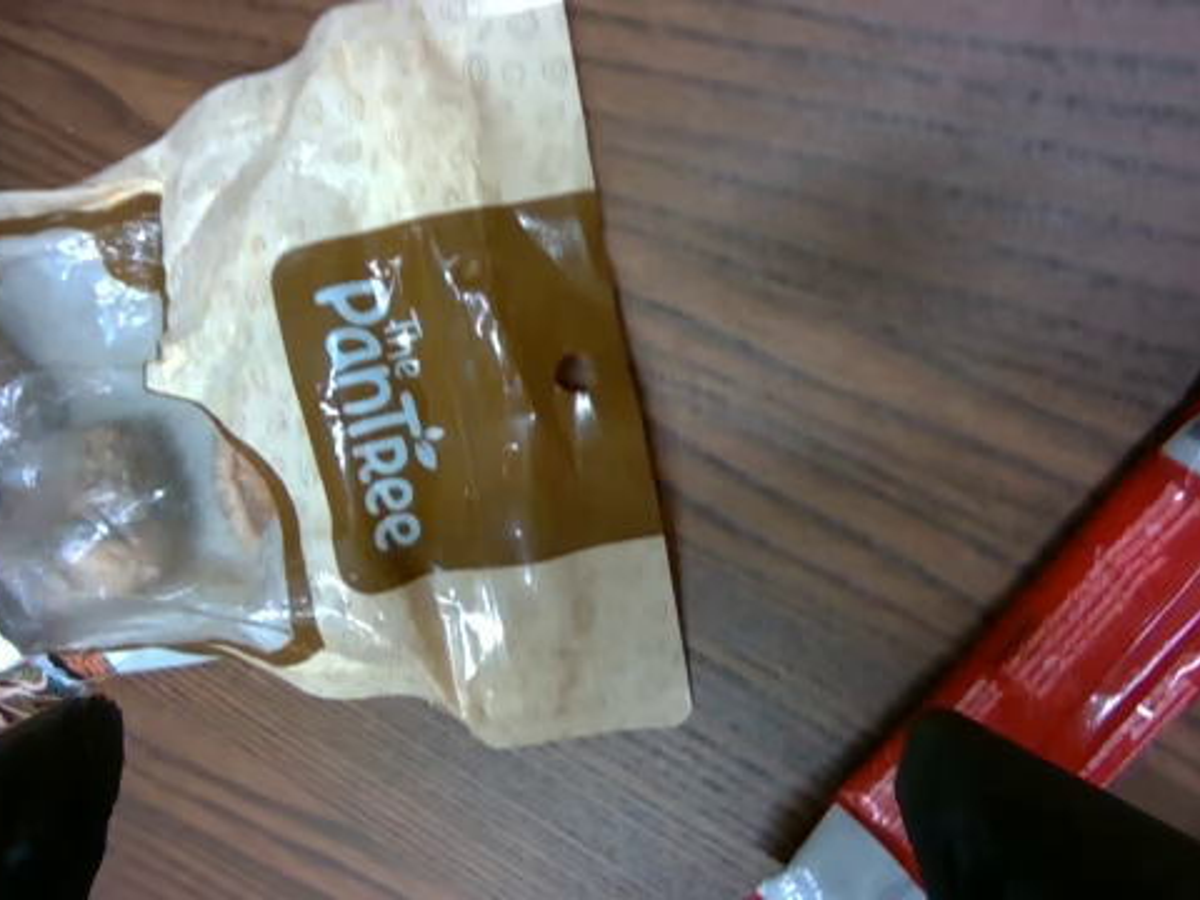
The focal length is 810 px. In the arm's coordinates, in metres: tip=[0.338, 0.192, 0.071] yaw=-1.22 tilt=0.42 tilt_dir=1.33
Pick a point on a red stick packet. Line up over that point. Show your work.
Red stick packet: at (1186, 566)
Going straight down, the gripper lands at: (645, 551)
Gap right in the picture ≈ 0.087 m
Gap up in the picture ≈ 0.010 m
Picture right, in the arm's axes = (cos(yaw), sin(yaw)) = (cos(-1.22), sin(-1.22)) = (0.344, -0.939)
Picture up, in the arm's axes = (-sin(yaw), cos(yaw)) = (0.939, 0.344)
Move = gap right × picture right + gap up × picture up = 0.087 × (0.344, -0.939) + 0.010 × (0.939, 0.344) = (0.039, -0.078) m
Goal = tip + move = (0.338, 0.192) + (0.039, -0.078) = (0.377, 0.114) m
Distance to move = √(0.039² + (-0.078)²) = 0.087 m
Lined up before moving (within 0.02 m)? 0.087 ≥ 0.02, so no
